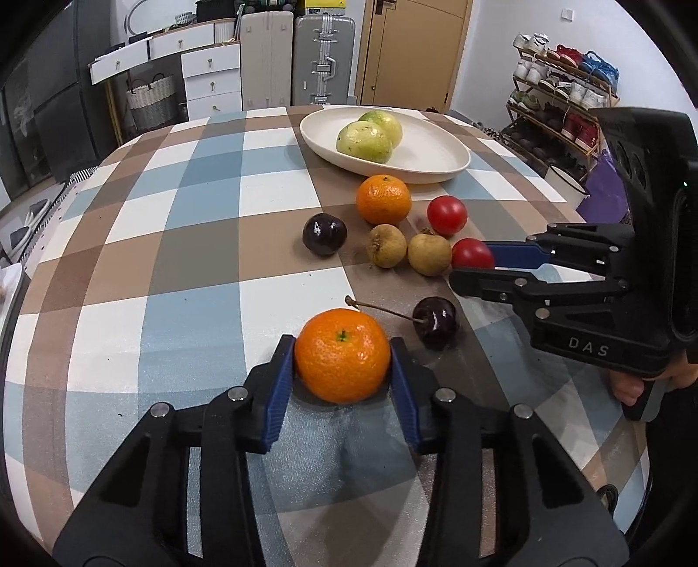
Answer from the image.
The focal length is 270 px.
From this vantage point, how far off is the spot at [475, 444]?
About 5.1 centimeters from the camera.

What distance separates the small orange at [343, 369] from the camera?
9.6 centimeters, roughly.

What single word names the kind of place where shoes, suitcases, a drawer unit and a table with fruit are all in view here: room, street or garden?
Room

Depth to the spot at [422, 464], please.
9.7 centimeters or so.

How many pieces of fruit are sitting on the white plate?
Two pieces

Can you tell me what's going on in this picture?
A black gripper holds an orange citrus fruit above a checkered tablecloth scattered with other small fruits, while a second gripper reaches in from the right.

